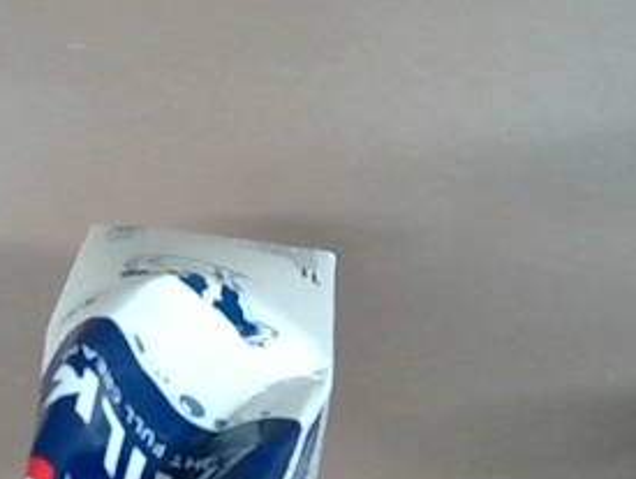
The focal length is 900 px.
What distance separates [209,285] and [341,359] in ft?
0.76

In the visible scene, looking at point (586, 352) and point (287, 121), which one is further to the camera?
point (586, 352)

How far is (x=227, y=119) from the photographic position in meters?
0.38

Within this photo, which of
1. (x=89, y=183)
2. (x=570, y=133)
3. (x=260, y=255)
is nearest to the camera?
(x=260, y=255)

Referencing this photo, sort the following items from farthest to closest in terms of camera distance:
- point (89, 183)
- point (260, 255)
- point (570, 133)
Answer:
point (570, 133) > point (89, 183) > point (260, 255)

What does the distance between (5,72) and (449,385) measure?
23.1cm

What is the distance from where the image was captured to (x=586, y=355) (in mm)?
415

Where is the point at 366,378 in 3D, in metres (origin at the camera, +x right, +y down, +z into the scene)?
(0.020, 0.061, 0.397)

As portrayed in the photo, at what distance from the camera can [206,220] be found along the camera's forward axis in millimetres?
379

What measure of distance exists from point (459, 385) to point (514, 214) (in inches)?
3.04

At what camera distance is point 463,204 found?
398 mm

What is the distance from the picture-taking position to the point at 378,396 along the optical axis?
39.9 centimetres

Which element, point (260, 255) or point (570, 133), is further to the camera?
point (570, 133)

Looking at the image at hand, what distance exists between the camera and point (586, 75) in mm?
403

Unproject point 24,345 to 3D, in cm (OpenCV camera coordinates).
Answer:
(-12.5, 4.5, 36.8)

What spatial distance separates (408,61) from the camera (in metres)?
0.39

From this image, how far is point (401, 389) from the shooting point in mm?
401

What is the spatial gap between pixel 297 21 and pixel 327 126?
1.71 inches

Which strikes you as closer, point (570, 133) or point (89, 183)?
point (89, 183)

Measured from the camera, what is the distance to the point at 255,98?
378 mm

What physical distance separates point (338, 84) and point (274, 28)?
1.37 inches

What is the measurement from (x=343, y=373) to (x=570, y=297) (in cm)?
10.3

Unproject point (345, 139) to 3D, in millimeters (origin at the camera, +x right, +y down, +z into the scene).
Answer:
(10, -40, 387)
